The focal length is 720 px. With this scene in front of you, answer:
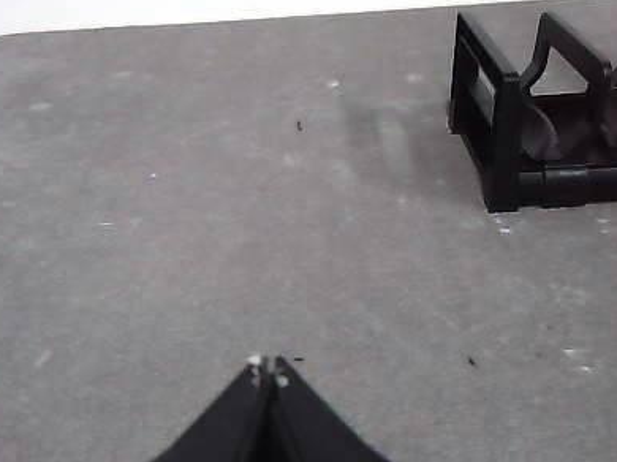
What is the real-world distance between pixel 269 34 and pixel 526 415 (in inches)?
19.64

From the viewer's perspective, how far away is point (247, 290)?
0.351 meters

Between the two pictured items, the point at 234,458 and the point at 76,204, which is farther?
the point at 76,204

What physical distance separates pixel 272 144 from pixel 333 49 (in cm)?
19.1

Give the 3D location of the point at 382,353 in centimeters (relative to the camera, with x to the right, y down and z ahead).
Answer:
(3.1, 5.3, 31.0)

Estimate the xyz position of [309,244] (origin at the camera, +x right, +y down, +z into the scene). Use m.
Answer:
(0.000, 0.007, 0.383)

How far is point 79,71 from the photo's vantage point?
24.54 inches

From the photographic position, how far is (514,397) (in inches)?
11.34

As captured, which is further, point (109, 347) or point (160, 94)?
point (160, 94)

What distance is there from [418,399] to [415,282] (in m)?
0.077

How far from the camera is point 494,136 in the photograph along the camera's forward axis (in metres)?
0.388

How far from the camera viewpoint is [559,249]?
373 mm

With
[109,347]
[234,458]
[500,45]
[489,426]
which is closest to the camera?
[234,458]

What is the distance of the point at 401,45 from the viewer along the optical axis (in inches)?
25.40

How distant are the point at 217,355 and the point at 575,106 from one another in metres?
0.305

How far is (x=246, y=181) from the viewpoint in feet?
1.455

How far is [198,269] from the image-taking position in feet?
1.201

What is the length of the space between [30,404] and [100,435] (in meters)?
0.037

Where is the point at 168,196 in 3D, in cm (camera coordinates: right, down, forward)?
(-8.5, -2.1, 43.1)

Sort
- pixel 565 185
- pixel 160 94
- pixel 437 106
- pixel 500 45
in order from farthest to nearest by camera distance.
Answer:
pixel 500 45 > pixel 160 94 > pixel 437 106 > pixel 565 185

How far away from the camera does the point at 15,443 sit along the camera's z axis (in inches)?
10.75

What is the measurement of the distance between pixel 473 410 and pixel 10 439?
0.181 metres

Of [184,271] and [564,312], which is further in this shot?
[184,271]
